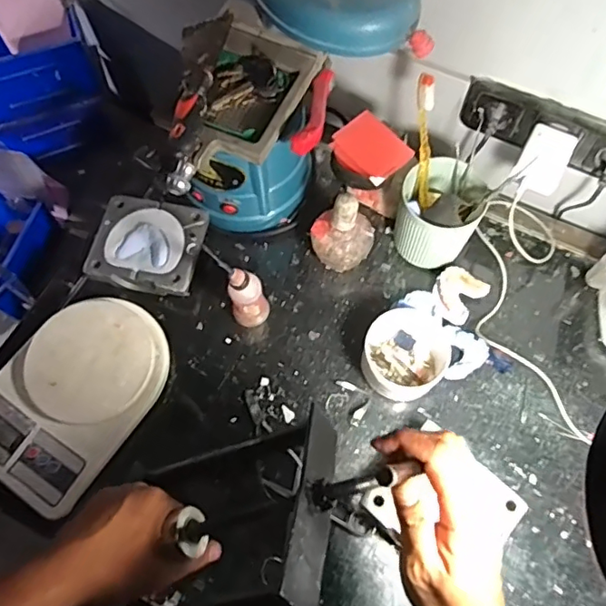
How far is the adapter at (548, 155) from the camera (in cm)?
63.4
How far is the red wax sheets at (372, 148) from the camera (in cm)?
60.7
